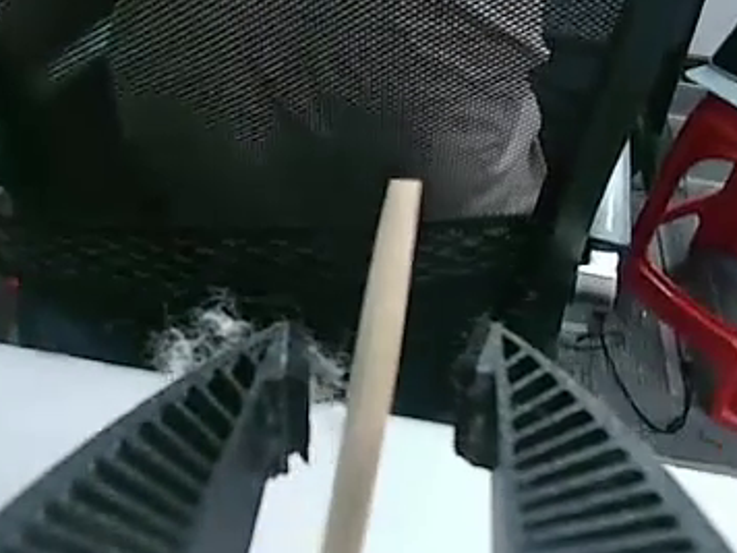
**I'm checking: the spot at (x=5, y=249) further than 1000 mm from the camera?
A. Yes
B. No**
B. No

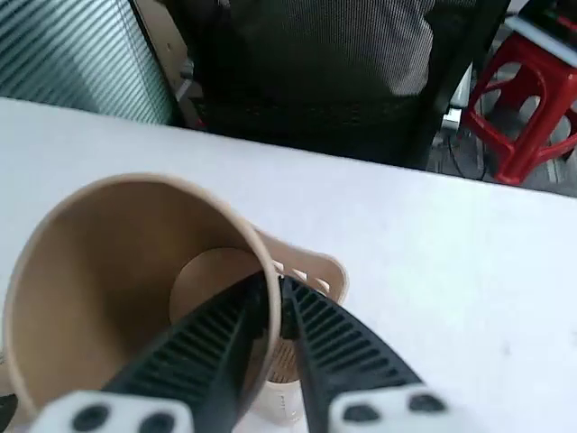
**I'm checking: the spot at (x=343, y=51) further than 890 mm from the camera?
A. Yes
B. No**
B. No

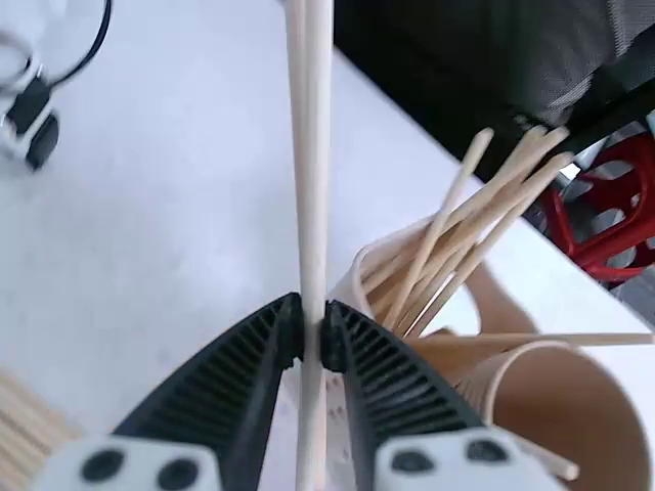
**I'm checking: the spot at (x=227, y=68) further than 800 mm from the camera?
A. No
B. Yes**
A. No

